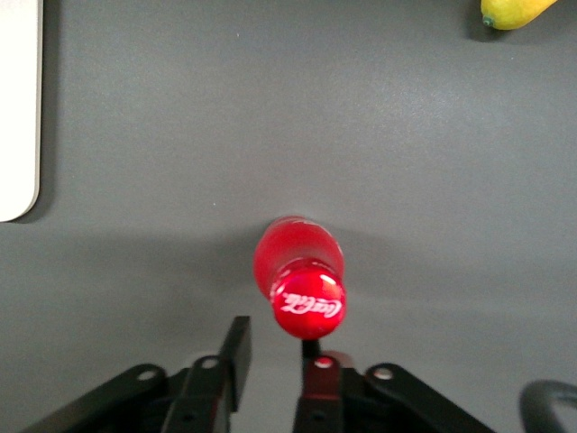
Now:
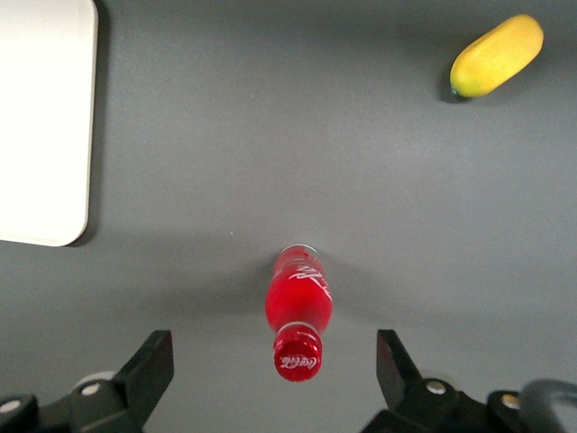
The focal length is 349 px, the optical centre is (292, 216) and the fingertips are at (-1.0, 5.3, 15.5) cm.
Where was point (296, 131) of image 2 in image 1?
[291, 78]
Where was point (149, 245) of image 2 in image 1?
[114, 220]
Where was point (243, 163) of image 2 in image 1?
[228, 119]
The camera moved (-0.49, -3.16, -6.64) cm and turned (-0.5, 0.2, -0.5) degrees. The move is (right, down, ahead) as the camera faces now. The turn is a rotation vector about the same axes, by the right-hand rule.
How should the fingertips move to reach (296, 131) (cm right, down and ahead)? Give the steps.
Match in image 1: (291, 78)
Lens distortion: small
With the camera's turn undone = (291, 78) rotated by (0.5, -0.2, 0.5) degrees = (291, 74)
Shift in y = 74 - 131 = -57 px
Pixels from centre = 74 - 216 = -142 px
Depth = (focal length * move down - pixels from centre * move ahead) / shift = (349 * (-3.16) - (-142) * (-6.64)) / (-57) = (-1102.84 - 942.88) / (-57) = -2045.72 / (-57) = 35.9 cm
Right of the camera = (x - centre x) * depth / focal length = (296 - 292) * 35.9 / 349 = 0.4 cm
Down from the camera = (y - centre y) * depth / focal length = (131 - 216) * 35.9 / 349 = -8.7 cm
From the fingertips = (right, down, depth) - fingertips = (0.4, -8.7, 35.9) - (-1.0, 5.3, 15.5) = (1.4, -14.0, 20.4) cm
Would the fingertips close on that exact spot? no
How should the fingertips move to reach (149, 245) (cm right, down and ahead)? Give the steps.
Match in image 1: (114, 220)
Lens distortion: small
With the camera's turn undone = (114, 220) rotated by (0.5, -0.2, 0.5) degrees = (112, 215)
Shift in x = 112 - 149 = -37 px
Pixels from centre = 112 - 292 = -180 px
Depth = (focal length * move right - pixels from centre * move ahead) / shift = (349 * (-0.49) - (-180) * (-6.64)) / (-37) = (-171.01 - 1195.2) / (-37) = -1366.21 / (-37) = 36.9 cm
Right of the camera = (x - centre x) * depth / focal length = (149 - 292) * 36.9 / 349 = -15.1 cm
Down from the camera = (y - centre y) * depth / focal length = (245 - 216) * 36.9 / 349 = 3.1 cm
From the fingertips = (right, down, depth) - fingertips = (-15.1, 3.1, 36.9) - (-1.0, 5.3, 15.5) = (-14.1, -2.2, 21.4) cm
Would the fingertips close on that exact spot? no
